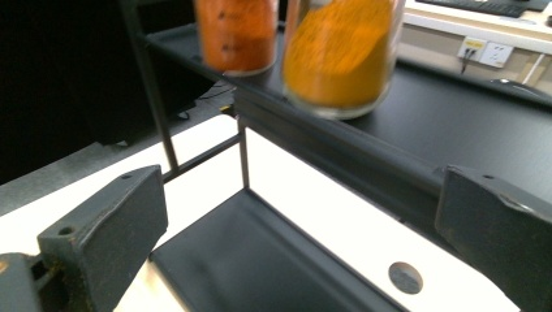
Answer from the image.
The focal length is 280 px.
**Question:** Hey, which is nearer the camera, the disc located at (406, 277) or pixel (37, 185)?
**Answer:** disc located at (406, 277)

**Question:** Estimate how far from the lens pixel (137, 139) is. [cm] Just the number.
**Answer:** 161.0

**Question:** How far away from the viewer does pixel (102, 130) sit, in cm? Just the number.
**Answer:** 137.2

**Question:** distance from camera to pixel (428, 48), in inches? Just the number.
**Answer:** 54.3

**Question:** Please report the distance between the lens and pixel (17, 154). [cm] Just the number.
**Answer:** 117.5

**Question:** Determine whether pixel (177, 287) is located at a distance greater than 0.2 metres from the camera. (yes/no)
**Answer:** Yes

